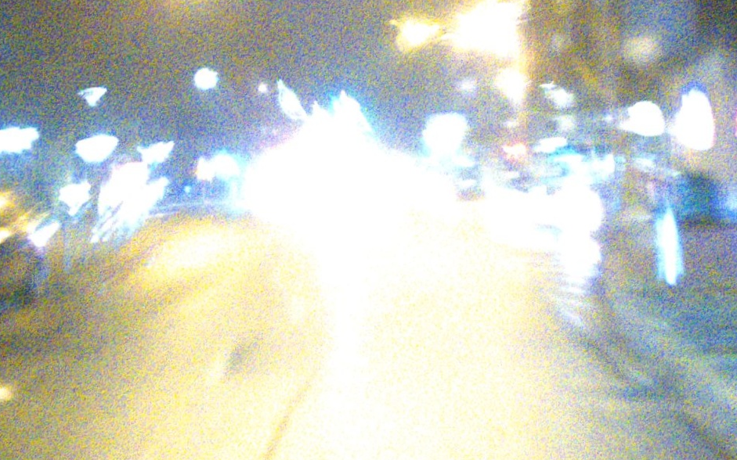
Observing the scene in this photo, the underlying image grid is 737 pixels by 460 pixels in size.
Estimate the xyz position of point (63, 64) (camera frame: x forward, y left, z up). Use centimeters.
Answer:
(5555, 1321, 687)

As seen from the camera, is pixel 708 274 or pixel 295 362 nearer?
pixel 295 362

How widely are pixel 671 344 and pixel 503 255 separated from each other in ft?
87.7

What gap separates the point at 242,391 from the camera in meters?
9.00

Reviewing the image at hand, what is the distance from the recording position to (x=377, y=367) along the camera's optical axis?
1009cm

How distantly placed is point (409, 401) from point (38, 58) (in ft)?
178

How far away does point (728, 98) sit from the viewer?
32.6 m

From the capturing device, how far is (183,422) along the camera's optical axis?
7835mm

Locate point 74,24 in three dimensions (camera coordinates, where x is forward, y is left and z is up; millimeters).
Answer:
(57998, 13344, 8915)

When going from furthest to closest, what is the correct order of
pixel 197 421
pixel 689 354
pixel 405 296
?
pixel 405 296 > pixel 689 354 > pixel 197 421

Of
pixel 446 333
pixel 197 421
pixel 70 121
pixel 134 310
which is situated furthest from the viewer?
pixel 70 121

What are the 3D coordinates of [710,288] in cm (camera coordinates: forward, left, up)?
(1541, -422, -69)

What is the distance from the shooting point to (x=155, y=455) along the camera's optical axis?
6.96 m

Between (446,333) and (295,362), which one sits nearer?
(295,362)

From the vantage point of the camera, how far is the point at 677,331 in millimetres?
11425

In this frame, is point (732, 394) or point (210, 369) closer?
point (732, 394)

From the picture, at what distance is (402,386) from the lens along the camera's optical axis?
30.2 feet

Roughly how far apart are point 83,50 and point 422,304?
44981mm

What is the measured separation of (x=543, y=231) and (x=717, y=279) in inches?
904

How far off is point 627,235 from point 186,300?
19.2 metres

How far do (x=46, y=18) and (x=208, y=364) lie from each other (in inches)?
1857

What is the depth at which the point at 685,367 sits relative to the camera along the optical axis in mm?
9371

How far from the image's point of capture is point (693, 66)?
53.4ft
